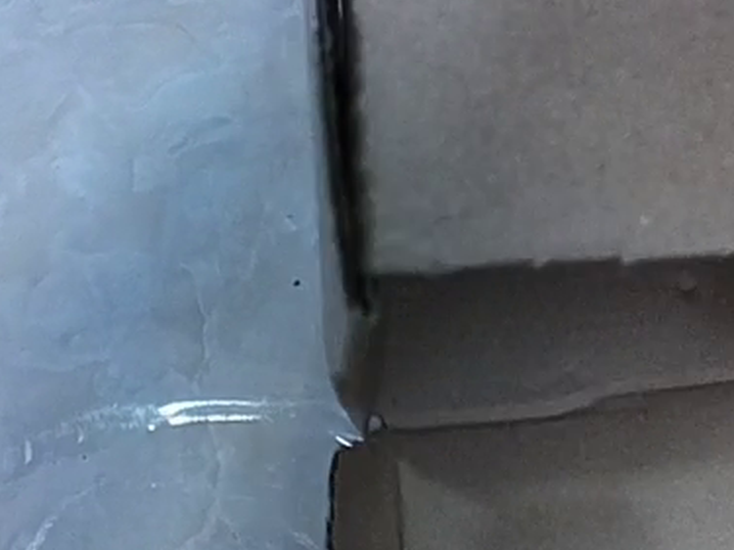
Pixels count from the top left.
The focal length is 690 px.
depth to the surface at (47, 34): 0.207 meters.
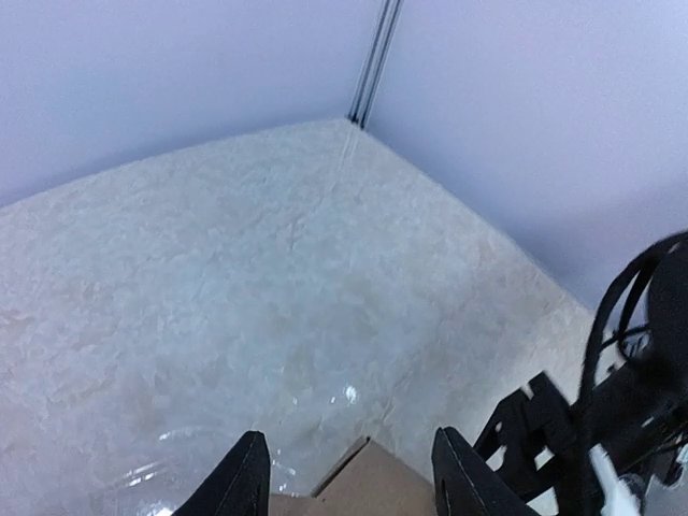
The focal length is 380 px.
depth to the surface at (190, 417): 0.285 meters.
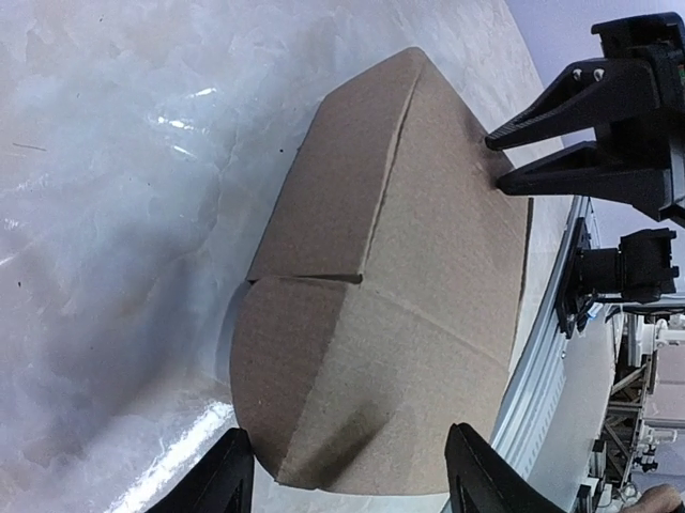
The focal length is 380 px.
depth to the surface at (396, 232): 0.115 meters.
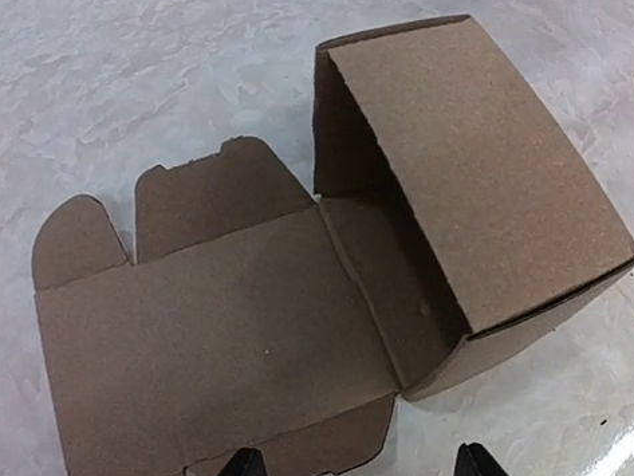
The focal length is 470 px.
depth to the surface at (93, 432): 0.197 meters.
